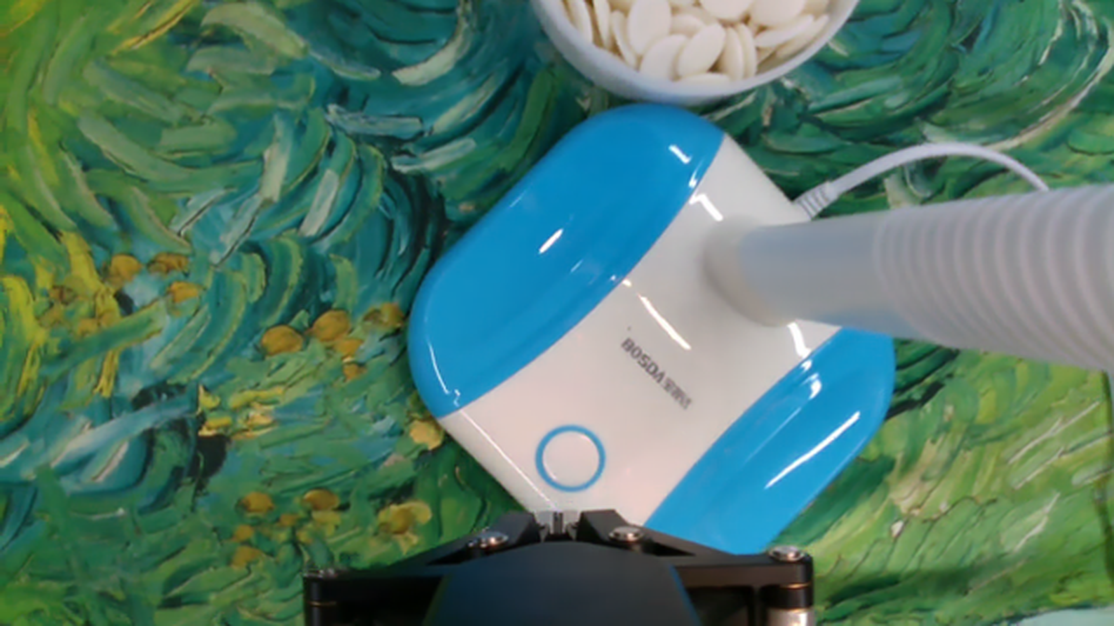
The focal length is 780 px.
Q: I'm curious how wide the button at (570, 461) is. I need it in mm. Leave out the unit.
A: 26
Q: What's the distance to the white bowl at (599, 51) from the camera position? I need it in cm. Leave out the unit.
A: 27
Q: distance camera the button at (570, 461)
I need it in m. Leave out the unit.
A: 0.30
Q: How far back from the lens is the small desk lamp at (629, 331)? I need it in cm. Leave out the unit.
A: 30
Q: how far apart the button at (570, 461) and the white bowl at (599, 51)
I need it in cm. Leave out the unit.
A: 15
